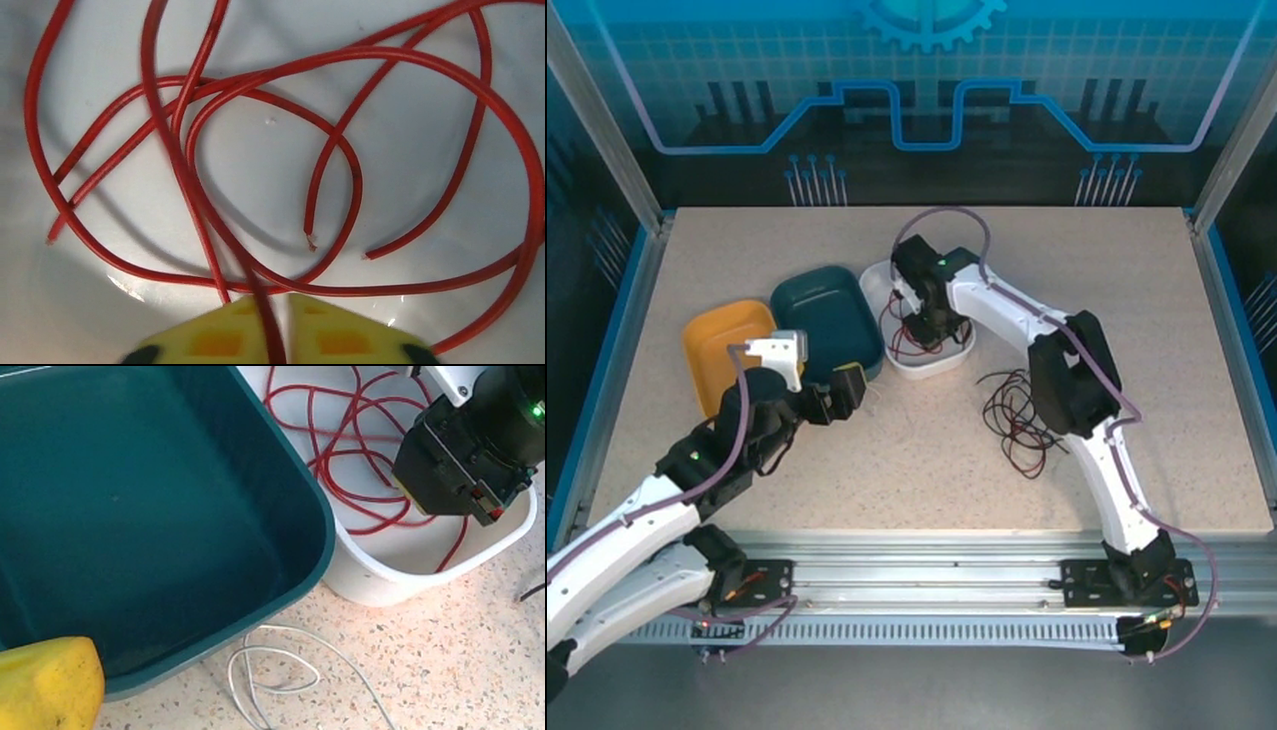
The tray @ column 386, row 583 lies to the gripper's right.
The tray @ column 386, row 583 lies ahead of the gripper tips, along the gripper axis, by 6 inches.
